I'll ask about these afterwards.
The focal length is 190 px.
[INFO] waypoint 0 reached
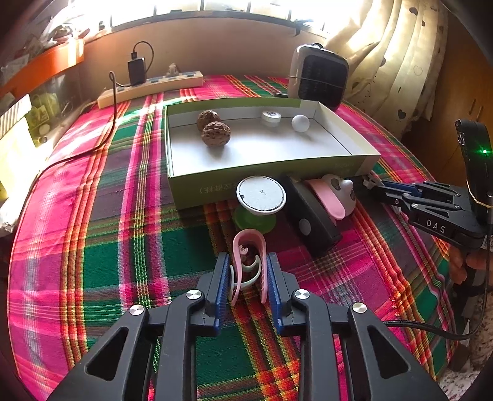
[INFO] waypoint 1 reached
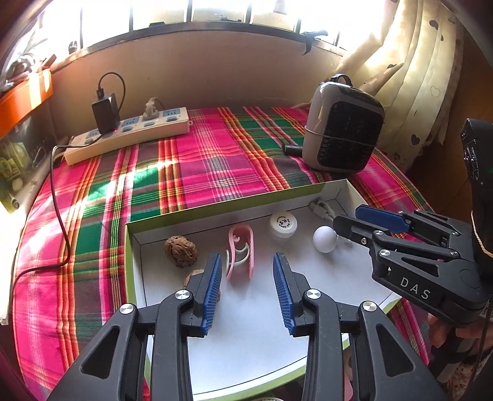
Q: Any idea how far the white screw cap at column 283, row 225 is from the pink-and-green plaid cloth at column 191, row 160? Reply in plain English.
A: Between the white screw cap at column 283, row 225 and the pink-and-green plaid cloth at column 191, row 160, the distance is 0.160 metres.
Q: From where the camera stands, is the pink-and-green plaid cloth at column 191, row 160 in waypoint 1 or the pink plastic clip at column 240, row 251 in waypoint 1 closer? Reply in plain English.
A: From the camera's viewpoint, the closer of the pink-and-green plaid cloth at column 191, row 160 in waypoint 1 and the pink plastic clip at column 240, row 251 in waypoint 1 is the pink plastic clip.
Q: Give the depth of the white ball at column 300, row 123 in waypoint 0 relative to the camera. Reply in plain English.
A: The range from the camera to the white ball at column 300, row 123 in waypoint 0 is 0.236 metres.
